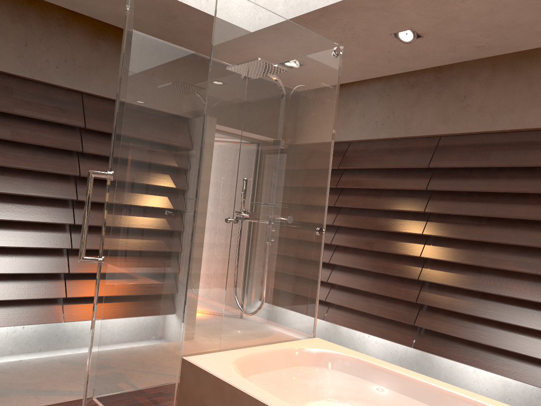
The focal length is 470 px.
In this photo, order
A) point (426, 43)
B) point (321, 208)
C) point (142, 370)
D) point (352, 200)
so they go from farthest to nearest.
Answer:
point (352, 200), point (426, 43), point (142, 370), point (321, 208)

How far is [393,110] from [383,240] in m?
1.20

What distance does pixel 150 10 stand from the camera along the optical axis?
3239 millimetres

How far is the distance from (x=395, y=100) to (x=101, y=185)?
2.71 m

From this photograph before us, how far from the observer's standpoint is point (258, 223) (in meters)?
2.38

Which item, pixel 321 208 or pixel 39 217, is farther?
pixel 39 217

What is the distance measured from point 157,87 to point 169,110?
159 mm

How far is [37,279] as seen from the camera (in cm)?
353

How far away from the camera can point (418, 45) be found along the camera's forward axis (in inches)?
133

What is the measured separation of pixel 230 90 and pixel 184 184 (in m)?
1.04

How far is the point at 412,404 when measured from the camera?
6.70 feet

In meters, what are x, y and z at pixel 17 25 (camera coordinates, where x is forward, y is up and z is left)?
(3.37, 1.28, 1.82)

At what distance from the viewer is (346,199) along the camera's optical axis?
4.60 meters

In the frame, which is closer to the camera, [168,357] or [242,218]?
[242,218]

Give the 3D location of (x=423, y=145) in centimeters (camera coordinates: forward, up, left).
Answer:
(411, 50, -135)

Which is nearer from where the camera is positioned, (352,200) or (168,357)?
(168,357)

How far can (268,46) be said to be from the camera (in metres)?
2.37

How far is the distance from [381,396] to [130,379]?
5.27ft

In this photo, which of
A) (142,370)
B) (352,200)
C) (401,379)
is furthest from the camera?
(352,200)

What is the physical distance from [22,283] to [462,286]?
3322 millimetres

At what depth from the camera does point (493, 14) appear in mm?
2796

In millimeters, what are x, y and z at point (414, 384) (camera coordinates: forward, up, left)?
(2129, -825, -654)

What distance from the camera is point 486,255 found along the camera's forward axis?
3555mm
